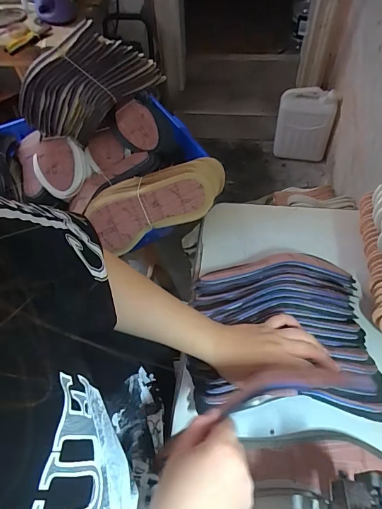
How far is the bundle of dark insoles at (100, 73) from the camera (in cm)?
81.0
